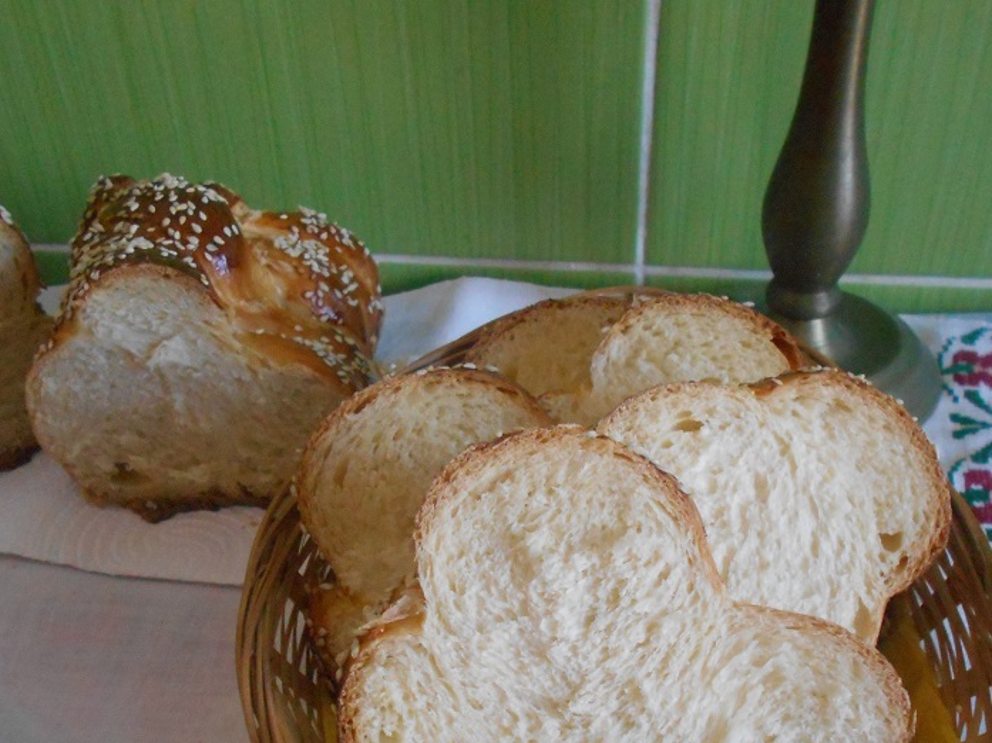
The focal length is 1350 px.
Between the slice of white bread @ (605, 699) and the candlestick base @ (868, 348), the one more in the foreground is the slice of white bread.
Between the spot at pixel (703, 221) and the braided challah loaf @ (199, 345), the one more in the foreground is the braided challah loaf @ (199, 345).
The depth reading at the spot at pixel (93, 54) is 0.535 metres.
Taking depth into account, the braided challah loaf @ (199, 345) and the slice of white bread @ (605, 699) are 0.201 metres apart.
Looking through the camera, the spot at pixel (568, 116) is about 0.532 metres away.
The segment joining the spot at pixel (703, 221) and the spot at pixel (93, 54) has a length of 0.254 metres.
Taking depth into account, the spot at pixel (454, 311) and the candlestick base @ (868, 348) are 0.166 metres apart.
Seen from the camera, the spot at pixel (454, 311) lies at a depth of 0.554 metres.
